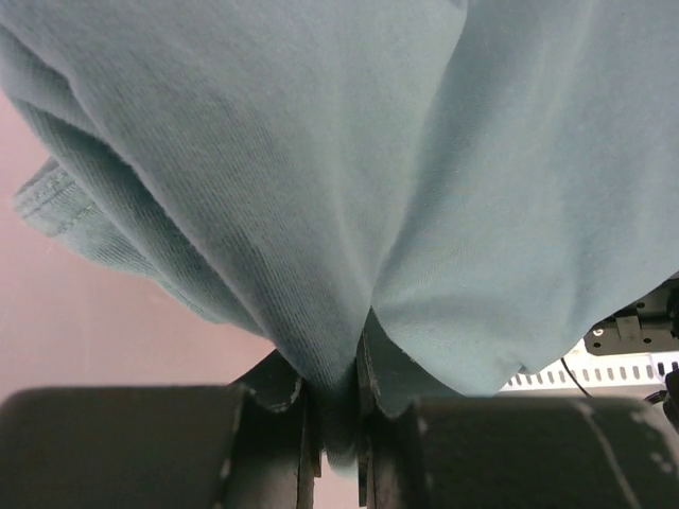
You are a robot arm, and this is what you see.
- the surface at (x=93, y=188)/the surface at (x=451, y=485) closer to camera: The surface at (x=451, y=485).
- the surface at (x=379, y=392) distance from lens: 7.3 centimetres.
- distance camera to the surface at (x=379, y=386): 7.7 centimetres.
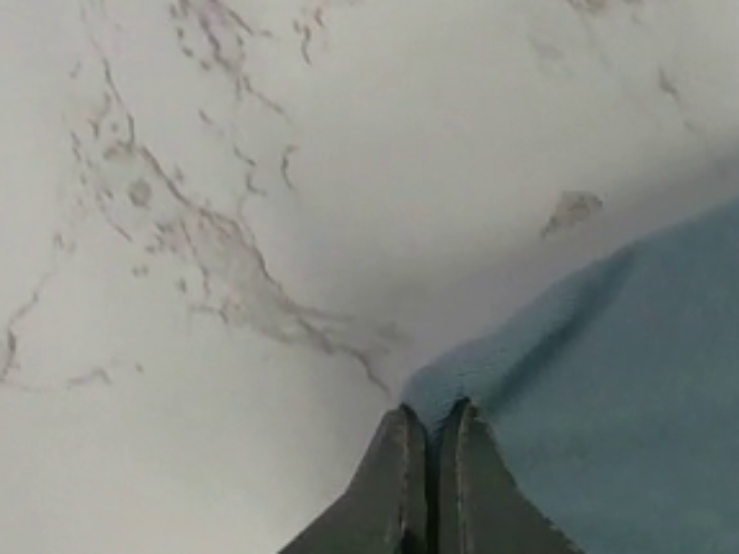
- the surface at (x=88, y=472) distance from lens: 19.5 centimetres.
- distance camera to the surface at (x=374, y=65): 17.9 centimetres.
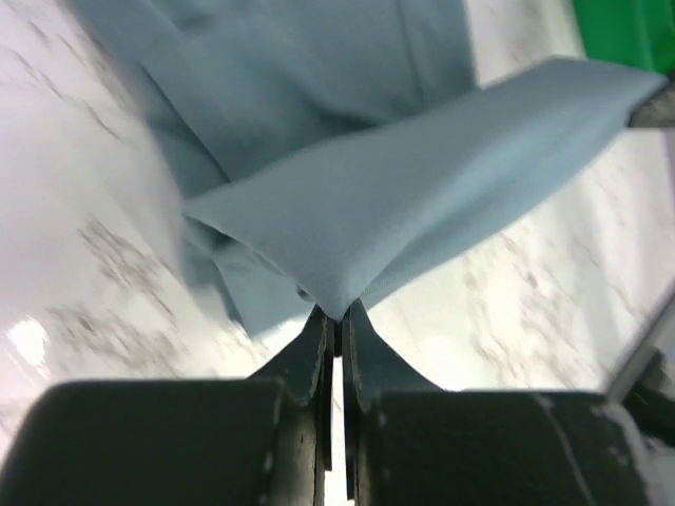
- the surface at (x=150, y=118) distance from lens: 22.9 centimetres.
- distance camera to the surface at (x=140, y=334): 23.7 centimetres.
